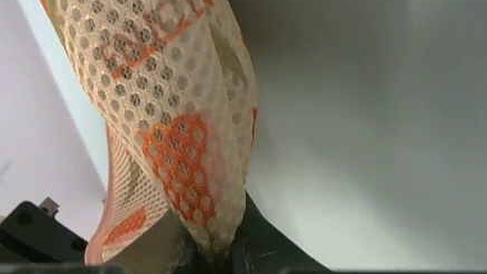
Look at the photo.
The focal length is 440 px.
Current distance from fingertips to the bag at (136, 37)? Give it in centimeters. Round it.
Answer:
7 centimeters.
